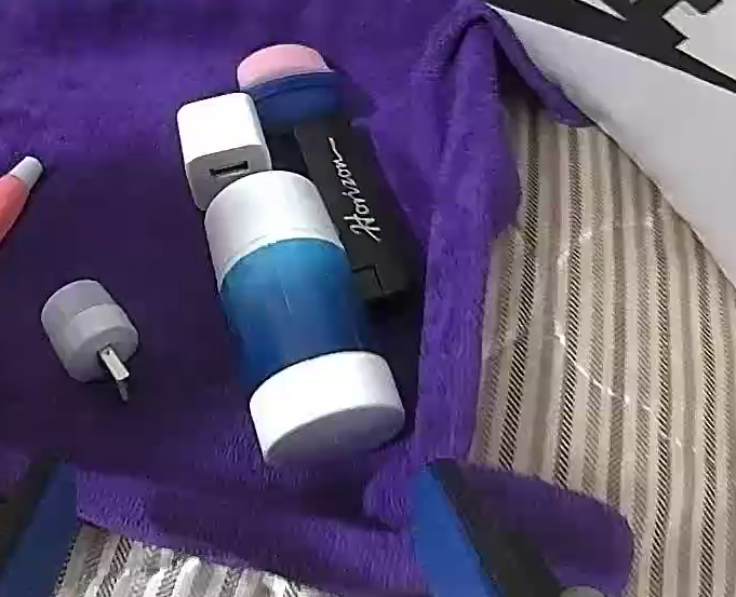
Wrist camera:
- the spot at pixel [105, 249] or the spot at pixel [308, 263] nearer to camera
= spot at pixel [308, 263]
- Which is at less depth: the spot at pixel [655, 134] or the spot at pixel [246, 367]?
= spot at pixel [246, 367]
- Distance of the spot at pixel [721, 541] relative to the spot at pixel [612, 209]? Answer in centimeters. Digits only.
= 11.9
